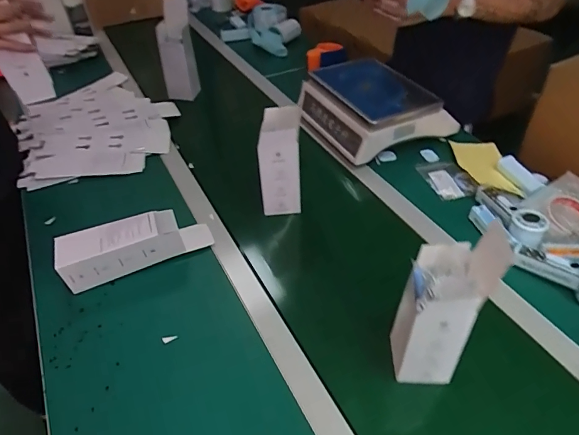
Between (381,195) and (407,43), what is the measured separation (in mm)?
401

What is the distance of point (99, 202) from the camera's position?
87.7 cm

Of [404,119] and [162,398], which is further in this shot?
[404,119]

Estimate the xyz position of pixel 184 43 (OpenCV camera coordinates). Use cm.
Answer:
(-25.6, -42.3, 101.6)

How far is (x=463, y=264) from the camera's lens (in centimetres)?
48.4

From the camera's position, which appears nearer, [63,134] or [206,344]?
[206,344]

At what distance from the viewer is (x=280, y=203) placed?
802 mm

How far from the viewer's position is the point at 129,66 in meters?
1.371

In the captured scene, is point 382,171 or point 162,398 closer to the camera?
point 162,398

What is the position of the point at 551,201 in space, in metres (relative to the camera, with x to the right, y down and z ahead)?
(0.485, -0.030, 0.771)

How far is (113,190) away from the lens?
907 mm

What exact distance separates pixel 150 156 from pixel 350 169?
461 millimetres

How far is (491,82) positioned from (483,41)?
0.424 ft

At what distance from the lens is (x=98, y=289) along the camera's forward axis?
2.277 ft

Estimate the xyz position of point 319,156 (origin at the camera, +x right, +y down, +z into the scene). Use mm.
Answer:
(64, -127, 877)

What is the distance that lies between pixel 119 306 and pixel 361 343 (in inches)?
15.45

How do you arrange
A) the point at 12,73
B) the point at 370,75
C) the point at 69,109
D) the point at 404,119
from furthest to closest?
the point at 69,109
the point at 370,75
the point at 404,119
the point at 12,73

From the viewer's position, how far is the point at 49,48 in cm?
129.5

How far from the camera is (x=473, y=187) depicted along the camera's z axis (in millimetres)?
825

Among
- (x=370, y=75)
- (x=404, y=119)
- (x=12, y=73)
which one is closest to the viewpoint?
(x=12, y=73)

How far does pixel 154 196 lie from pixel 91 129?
0.854 ft

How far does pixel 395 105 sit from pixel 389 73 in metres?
0.075

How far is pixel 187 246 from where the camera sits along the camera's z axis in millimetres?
761
